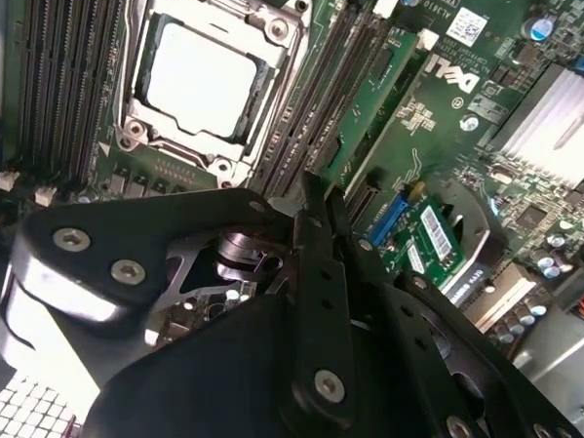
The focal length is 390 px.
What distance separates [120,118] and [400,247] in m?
0.15

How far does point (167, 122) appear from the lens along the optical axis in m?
0.18

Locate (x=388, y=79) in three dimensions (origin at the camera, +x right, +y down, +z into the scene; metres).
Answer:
(0.037, -0.054, 0.149)

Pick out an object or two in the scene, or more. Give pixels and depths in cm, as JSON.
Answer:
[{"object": "socket", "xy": [198, 78], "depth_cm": 17.3}]

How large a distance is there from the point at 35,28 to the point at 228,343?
0.18 metres

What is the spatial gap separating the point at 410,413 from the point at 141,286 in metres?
0.06

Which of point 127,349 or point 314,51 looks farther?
point 314,51

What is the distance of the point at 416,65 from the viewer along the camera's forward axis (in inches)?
5.93

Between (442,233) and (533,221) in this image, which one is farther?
(533,221)

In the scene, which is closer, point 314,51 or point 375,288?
point 375,288

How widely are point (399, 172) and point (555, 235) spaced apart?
95mm

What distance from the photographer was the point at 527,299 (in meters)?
0.23

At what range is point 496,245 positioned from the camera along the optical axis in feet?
0.45

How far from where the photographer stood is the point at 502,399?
3.51 inches

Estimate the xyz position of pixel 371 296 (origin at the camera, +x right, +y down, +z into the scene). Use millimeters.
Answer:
(21, 20, 103)

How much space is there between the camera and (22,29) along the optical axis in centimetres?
17.1

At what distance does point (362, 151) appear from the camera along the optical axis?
0.17m

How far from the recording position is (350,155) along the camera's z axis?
0.16 m
